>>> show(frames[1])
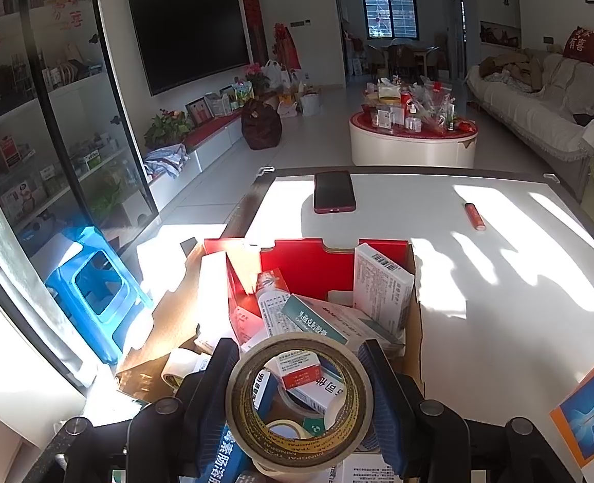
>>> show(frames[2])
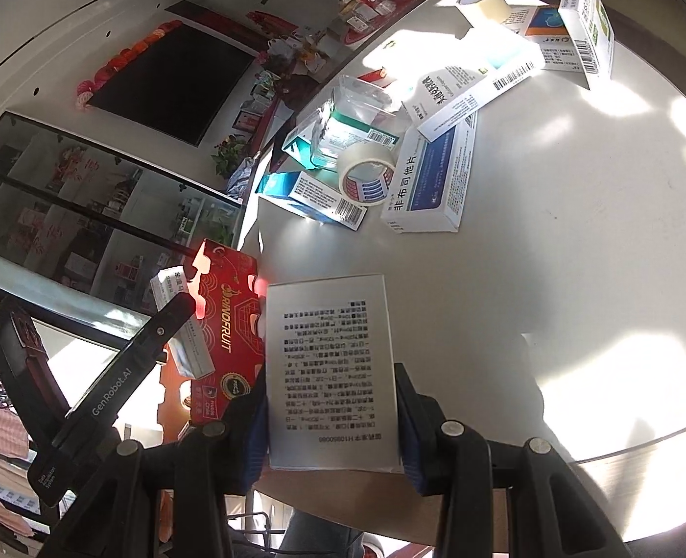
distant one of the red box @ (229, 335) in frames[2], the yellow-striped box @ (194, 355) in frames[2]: the red box
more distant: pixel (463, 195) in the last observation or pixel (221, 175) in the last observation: pixel (221, 175) in the last observation
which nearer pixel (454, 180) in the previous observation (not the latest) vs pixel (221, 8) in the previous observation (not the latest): pixel (454, 180) in the previous observation (not the latest)
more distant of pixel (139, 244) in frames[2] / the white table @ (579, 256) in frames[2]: pixel (139, 244) in frames[2]
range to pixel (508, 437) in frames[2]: 12.2 centimeters
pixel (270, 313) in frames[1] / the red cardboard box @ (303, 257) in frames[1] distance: 8.6 centimeters
